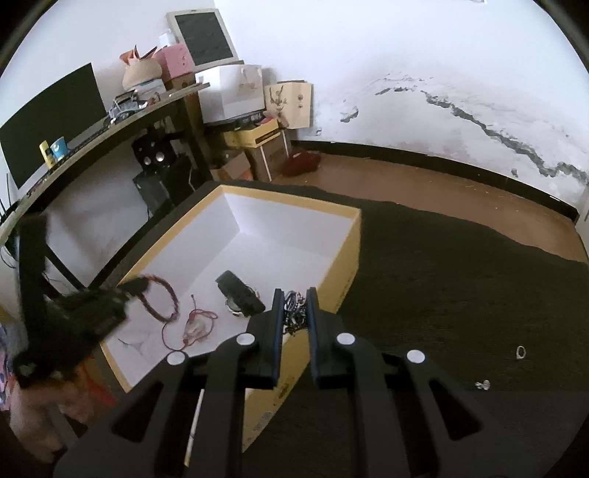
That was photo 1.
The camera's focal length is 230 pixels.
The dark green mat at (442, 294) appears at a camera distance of 266 mm.
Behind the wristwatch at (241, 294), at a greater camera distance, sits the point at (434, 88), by 658 mm.
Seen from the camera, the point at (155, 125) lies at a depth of 1001 mm.
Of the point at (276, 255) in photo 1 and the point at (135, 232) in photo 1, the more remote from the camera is the point at (135, 232) in photo 1.
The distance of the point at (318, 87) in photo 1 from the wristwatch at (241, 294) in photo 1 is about 1535 mm.
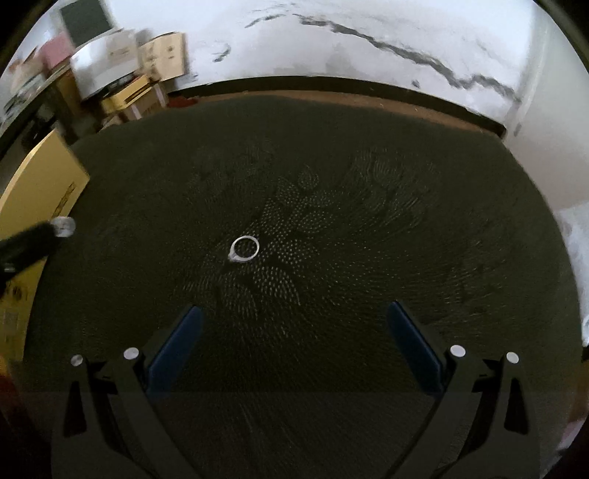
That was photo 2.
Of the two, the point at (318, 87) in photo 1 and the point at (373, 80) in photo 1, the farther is the point at (318, 87) in photo 1.
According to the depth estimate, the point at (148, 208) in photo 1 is 1203 mm from the camera.
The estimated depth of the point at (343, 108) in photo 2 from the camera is 248 mm.
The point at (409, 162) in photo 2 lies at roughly 193 mm from the camera.
